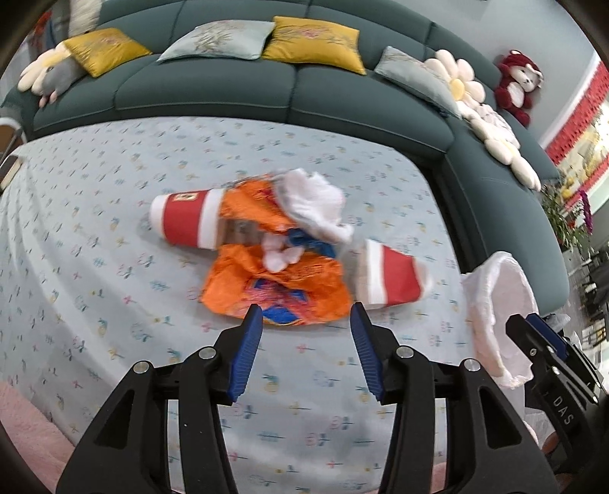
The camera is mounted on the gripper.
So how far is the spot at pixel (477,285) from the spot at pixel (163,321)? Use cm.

approx. 44.0 centimeters

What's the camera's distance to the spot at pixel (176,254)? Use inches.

approx. 9.5 inches

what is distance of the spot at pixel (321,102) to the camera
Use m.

approx. 0.699 meters

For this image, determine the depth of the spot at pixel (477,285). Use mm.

approx. 303 millimeters

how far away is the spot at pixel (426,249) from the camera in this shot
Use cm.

approx. 33.2 centimeters

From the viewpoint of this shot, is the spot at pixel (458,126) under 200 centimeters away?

yes

